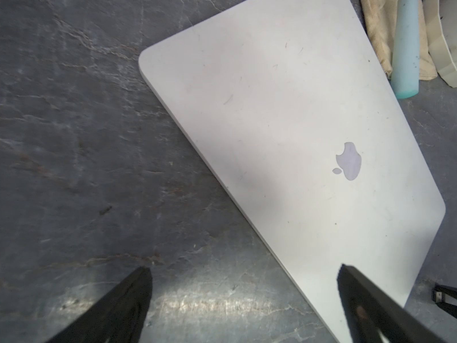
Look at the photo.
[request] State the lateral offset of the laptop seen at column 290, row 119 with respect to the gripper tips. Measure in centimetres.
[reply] right 4.0 centimetres
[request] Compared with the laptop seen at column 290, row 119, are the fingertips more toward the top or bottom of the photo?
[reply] bottom
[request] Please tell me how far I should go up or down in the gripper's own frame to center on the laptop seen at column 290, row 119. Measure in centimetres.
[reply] up 5.1 centimetres
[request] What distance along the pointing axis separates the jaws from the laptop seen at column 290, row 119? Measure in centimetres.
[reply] approx. 9.6 centimetres
